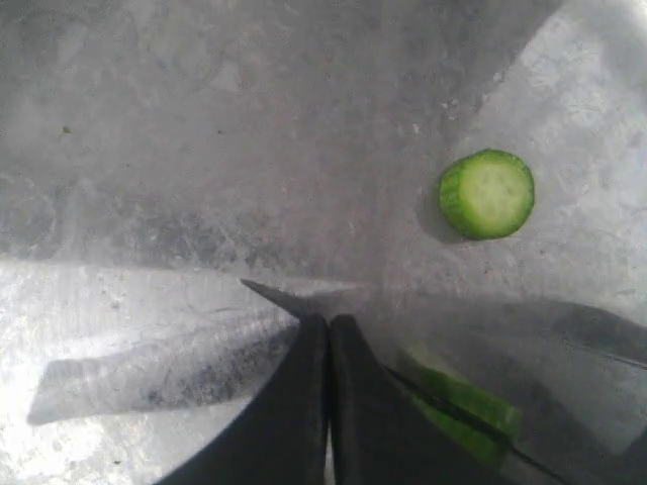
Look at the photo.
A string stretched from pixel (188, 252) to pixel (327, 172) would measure 1.7 inches.
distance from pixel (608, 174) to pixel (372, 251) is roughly 3.1 inches
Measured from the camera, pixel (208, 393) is 5.0 inches away.
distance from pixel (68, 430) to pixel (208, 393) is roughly 1.3 inches
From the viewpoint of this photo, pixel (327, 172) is 5.3 inches away.
